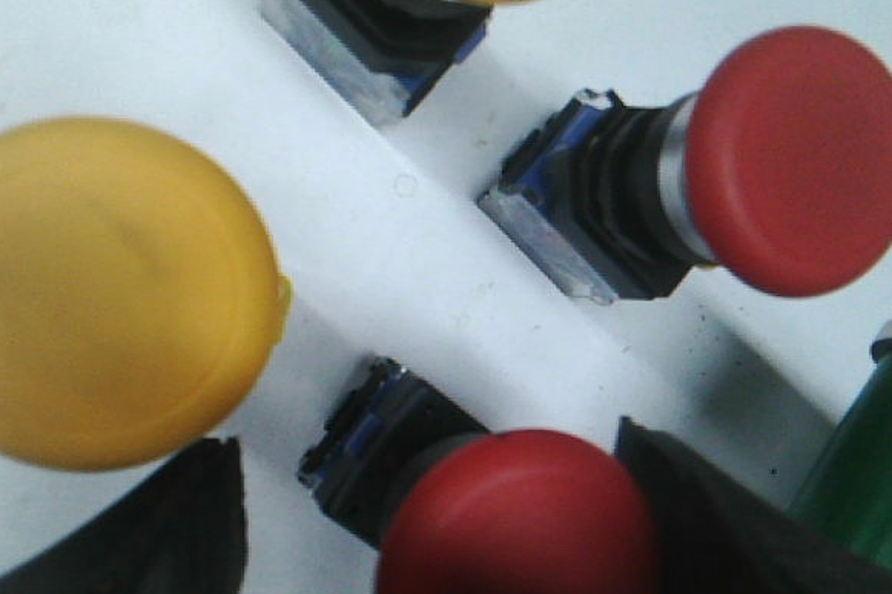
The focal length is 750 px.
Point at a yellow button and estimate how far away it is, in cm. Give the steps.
Position in the image: (111, 292)
Opposite edges: (111, 120), (111, 467)
Span in pixels = 467 - 120 = 347 px
Actual span ~ 3.7 cm
Depth = focal length * actual span / span in pixels = 750 * 3.7 / 347 = 8.0 cm
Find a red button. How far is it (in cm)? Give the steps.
Position in the image: (800, 157)
Opposite edges: (800, 26), (800, 295)
Span in pixels = 295 - 26 = 269 px
Actual span ~ 3.7 cm
Depth = focal length * actual span / span in pixels = 750 * 3.7 / 269 = 10.3 cm
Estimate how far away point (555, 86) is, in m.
0.176
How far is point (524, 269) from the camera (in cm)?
17.6
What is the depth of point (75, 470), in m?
0.081
